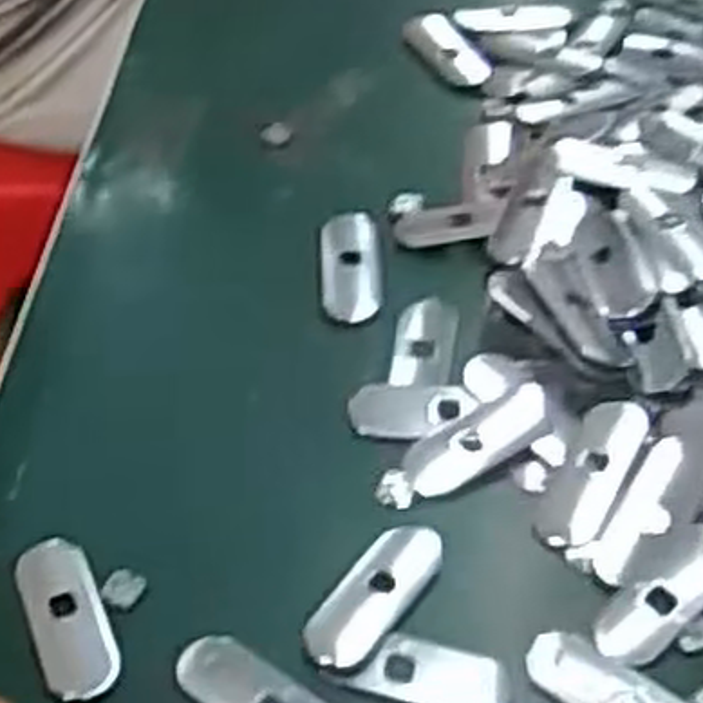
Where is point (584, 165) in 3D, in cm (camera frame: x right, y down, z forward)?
(8.0, -6.5, 47.9)

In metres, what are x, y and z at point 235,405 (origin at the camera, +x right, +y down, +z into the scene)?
(-0.037, 0.017, 0.426)

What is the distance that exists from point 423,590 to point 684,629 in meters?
0.07

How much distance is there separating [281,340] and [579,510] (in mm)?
113

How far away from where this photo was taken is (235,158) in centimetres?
51.1

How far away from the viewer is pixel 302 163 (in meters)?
0.51

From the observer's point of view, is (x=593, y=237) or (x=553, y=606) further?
(x=593, y=237)

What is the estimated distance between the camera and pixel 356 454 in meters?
0.41

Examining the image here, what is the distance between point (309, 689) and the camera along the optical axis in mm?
356

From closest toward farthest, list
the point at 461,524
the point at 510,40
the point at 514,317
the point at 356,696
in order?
the point at 356,696, the point at 461,524, the point at 514,317, the point at 510,40

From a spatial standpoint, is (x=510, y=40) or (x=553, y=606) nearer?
(x=553, y=606)

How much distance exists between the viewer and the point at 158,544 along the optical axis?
1.273 feet

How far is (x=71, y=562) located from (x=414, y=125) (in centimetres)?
22.5

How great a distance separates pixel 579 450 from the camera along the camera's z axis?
0.40 m

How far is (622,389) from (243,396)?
0.380ft

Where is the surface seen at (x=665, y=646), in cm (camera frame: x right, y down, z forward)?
(8.2, 7.7, 36.4)

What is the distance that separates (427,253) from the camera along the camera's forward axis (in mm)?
468

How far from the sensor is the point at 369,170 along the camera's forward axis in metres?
0.50

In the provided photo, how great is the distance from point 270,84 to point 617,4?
5.78 inches

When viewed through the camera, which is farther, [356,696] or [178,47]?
[178,47]

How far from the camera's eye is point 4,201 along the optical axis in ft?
3.29

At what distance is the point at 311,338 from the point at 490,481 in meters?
0.08

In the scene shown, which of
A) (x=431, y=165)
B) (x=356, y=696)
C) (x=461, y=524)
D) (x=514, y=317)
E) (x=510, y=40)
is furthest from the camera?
(x=510, y=40)
